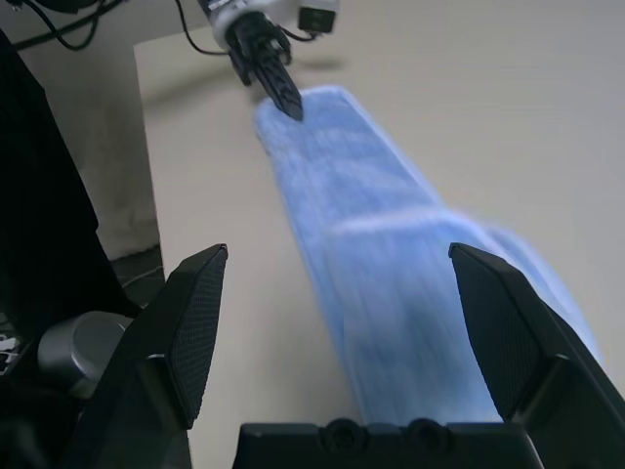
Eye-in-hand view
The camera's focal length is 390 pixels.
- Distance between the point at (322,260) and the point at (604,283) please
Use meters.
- ~0.159 m.
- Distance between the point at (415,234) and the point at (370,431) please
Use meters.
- ~0.194 m.
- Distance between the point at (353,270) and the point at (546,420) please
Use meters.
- ~0.165 m.
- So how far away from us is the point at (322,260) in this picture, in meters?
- ~0.255 m.
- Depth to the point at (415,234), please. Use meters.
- ~0.247 m.
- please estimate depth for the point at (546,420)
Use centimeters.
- ~8.0 cm.
